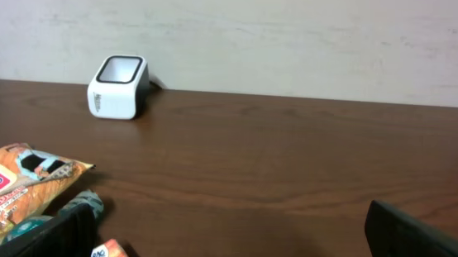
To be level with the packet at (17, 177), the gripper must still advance one hundred sixty-four millimetres.
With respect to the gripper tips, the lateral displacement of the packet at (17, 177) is two hundred twenty-four millimetres to the left.
